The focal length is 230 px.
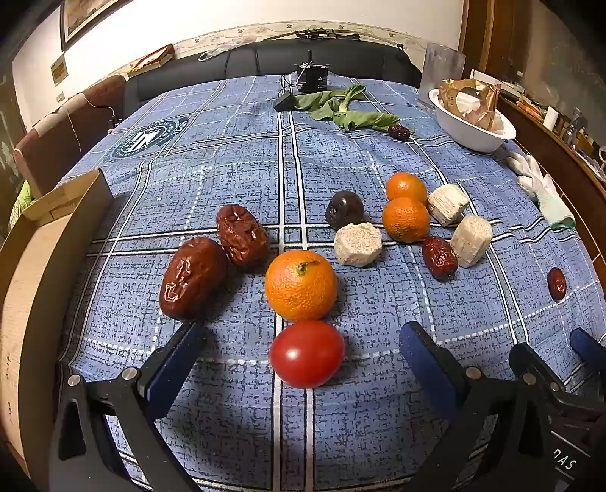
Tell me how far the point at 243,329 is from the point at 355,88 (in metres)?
0.42

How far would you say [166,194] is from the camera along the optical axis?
0.592 feet

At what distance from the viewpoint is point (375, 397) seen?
0.297ft

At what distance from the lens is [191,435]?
0.08 m

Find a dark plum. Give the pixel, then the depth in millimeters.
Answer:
(344, 209), 138 millimeters

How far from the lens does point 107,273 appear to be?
13.0 cm

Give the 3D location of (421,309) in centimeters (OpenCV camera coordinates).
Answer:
(6.8, 3.1, 11.7)

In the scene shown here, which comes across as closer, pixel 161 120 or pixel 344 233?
pixel 344 233

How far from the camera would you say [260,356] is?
4.10 inches

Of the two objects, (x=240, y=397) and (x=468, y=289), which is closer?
(x=240, y=397)

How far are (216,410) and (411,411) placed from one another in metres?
0.09

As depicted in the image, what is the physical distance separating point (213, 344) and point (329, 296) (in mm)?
64

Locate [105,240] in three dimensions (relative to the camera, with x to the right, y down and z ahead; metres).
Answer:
(-0.171, -0.012, 0.149)

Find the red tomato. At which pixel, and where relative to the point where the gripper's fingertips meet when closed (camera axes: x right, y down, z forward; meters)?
(308, 354), offset (0.003, 0.002, -0.049)

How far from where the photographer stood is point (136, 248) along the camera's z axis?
14.4 centimetres

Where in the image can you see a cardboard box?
(46, 242)

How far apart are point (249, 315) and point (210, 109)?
365 millimetres

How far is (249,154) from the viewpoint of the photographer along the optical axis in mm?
207

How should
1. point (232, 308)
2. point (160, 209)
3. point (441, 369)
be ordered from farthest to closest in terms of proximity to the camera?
point (160, 209)
point (232, 308)
point (441, 369)

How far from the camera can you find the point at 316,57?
2.798 feet
